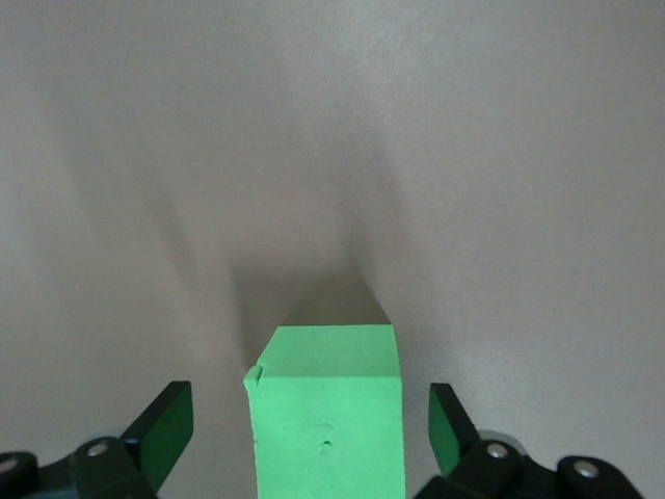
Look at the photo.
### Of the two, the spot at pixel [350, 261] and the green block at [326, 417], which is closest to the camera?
green block at [326, 417]

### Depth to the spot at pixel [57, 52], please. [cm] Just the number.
19.6

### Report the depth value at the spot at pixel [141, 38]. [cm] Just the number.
19.2

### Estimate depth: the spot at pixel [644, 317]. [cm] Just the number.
20.3

